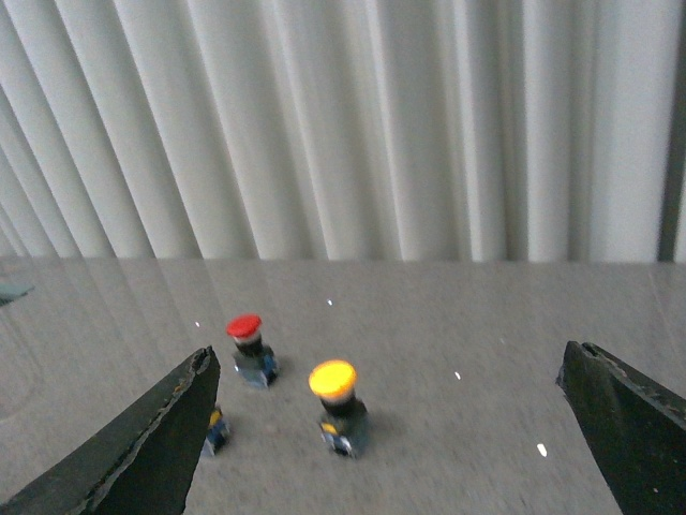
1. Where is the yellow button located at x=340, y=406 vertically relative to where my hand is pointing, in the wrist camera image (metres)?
Down by 0.200 metres
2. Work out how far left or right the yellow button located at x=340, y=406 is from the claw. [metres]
Left by 0.011 metres
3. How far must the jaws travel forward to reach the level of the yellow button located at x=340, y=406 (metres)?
0.162 metres
